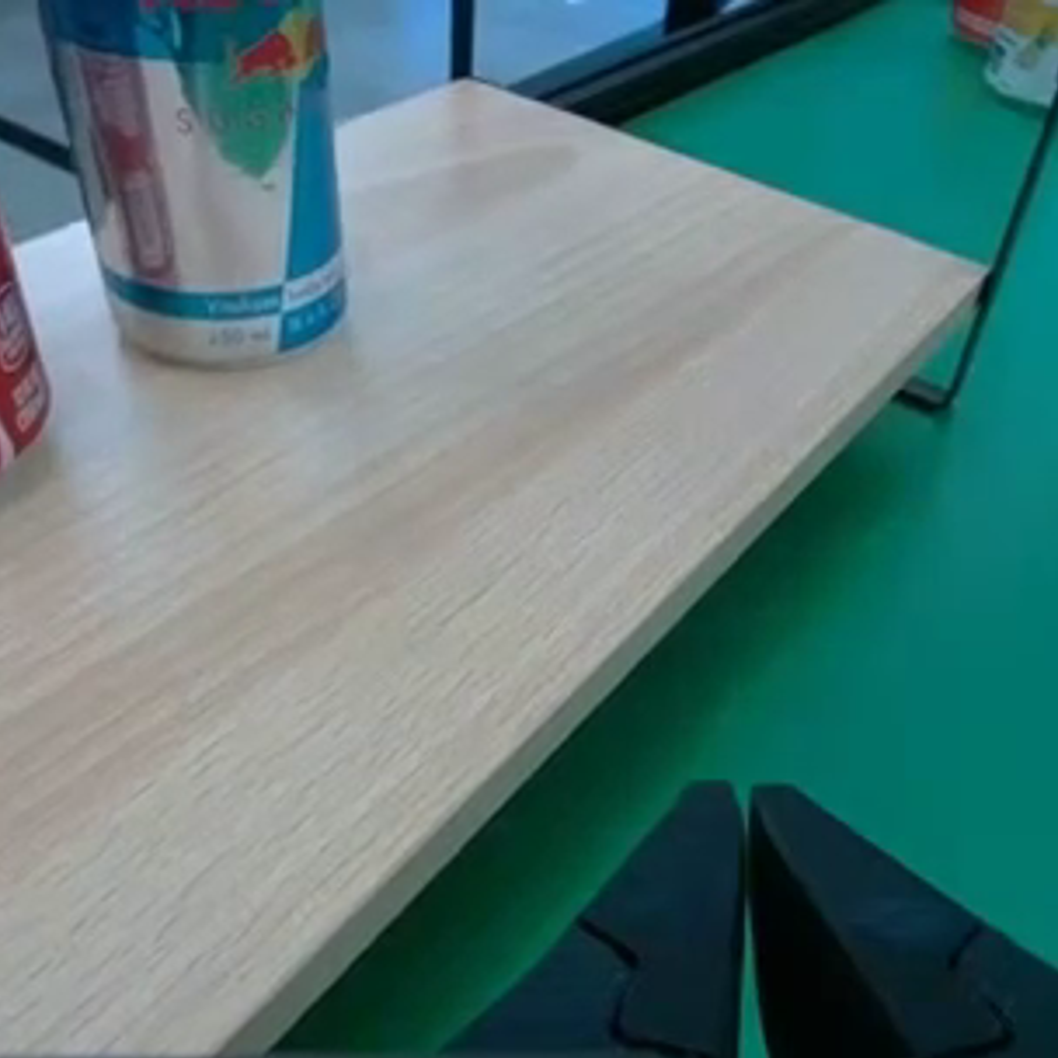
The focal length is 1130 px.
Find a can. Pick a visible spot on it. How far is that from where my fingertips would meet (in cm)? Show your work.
Where the fingertips would meet: pixel (740, 835), depth ≈ 11.0 cm
Can: pixel (189, 74), depth ≈ 21.1 cm
Ahead = object depth − fingertip depth = 21.1 − 11.0 = 10.1 cm
Right of the fingertips ≈ -9.4 cm
Down from the fingertips ≈ -12.5 cm
Total distance = √(ahead² + right² + down²) = √(10.1² + (-9.4)² + (-12.5)²) = 18.6 cm
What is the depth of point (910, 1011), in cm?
6.3
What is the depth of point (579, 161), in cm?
36.1
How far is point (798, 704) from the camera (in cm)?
26.9
